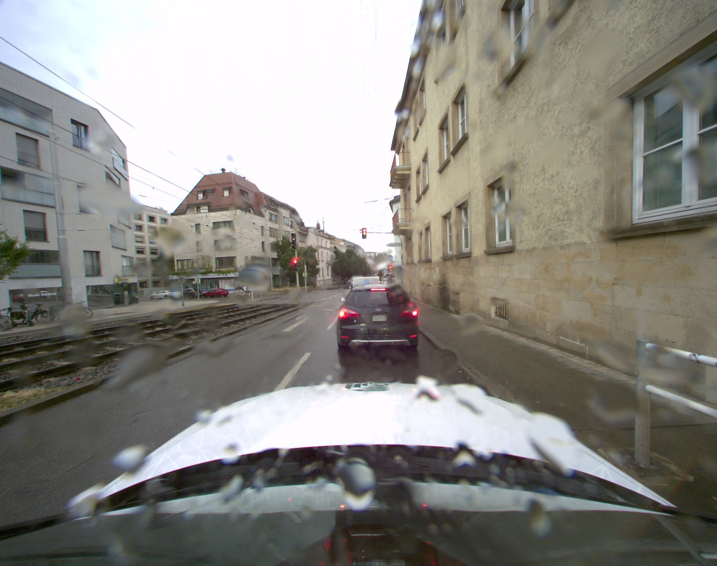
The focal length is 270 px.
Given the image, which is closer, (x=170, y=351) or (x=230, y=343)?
(x=170, y=351)

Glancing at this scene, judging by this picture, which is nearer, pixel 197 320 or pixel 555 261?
pixel 555 261

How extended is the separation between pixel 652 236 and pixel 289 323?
9507 mm

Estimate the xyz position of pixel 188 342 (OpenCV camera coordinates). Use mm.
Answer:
(-4668, 1604, 7166)

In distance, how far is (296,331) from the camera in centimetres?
852

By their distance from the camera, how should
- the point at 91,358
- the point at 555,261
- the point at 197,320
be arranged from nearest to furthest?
the point at 555,261, the point at 91,358, the point at 197,320

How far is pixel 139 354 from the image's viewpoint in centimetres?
624

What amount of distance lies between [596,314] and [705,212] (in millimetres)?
1692

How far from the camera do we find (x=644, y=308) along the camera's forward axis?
3351mm

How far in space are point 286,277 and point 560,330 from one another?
53992 mm

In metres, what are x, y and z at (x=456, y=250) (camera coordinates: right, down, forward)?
(3.50, -1.16, 10.15)

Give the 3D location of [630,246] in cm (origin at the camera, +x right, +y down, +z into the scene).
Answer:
(347, -45, 350)

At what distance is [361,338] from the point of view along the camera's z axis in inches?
211

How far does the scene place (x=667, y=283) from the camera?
3086 millimetres

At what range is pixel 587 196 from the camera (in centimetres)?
413

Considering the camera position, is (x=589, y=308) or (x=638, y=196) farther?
(x=589, y=308)

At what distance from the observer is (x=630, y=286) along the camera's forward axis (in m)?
3.53

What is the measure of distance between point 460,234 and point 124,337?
1273 cm

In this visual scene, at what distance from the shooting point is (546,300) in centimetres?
517

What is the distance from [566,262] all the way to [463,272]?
4890 mm

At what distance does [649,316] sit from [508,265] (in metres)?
3.27

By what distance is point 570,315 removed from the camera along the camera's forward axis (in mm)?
4569

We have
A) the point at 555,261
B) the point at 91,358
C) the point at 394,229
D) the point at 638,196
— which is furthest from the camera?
the point at 394,229
